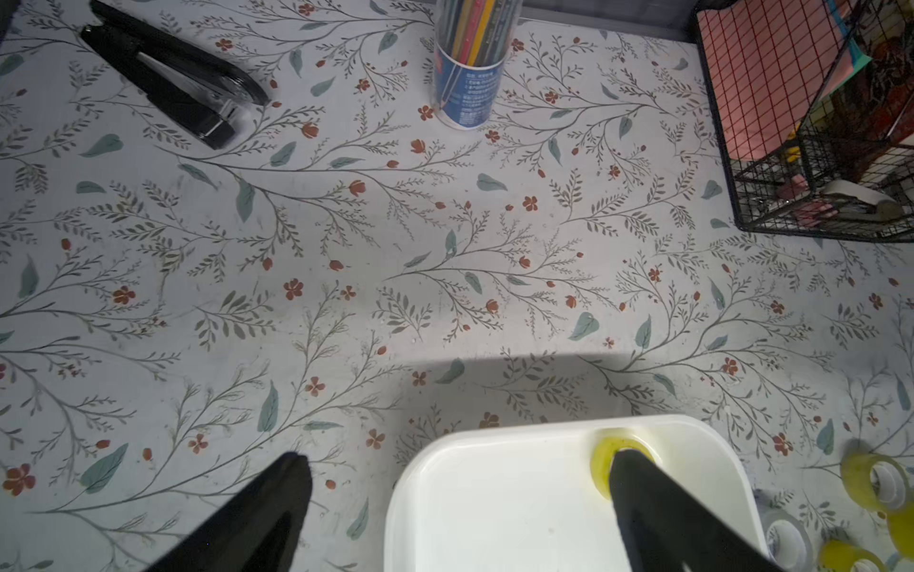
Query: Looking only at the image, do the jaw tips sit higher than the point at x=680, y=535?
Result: yes
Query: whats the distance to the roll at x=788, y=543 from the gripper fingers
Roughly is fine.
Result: 37 cm
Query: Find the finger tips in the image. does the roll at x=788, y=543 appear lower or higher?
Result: lower
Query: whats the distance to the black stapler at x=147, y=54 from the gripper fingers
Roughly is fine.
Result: 42 cm
